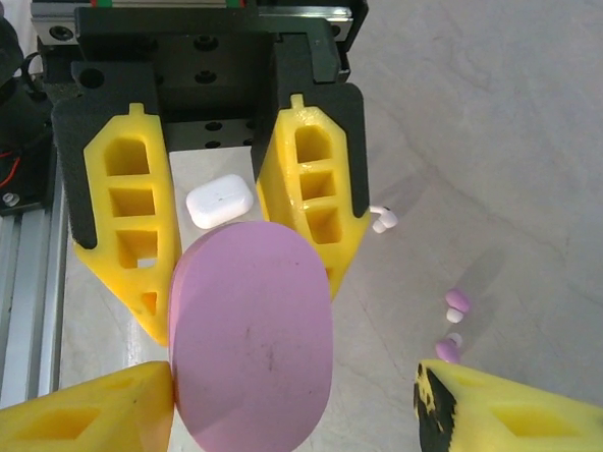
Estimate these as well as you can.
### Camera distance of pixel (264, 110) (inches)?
5.3

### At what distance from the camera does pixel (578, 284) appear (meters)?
0.341

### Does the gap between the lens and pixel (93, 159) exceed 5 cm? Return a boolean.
true

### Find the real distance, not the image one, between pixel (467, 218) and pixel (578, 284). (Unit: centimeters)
10.3

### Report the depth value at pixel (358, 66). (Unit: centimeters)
47.9

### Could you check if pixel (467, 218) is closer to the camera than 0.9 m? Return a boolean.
true

